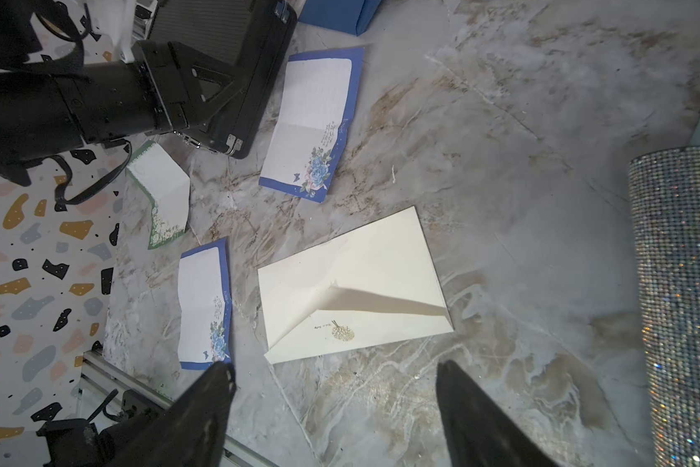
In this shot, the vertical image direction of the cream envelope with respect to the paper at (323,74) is down.
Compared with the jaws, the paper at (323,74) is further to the left in the image.
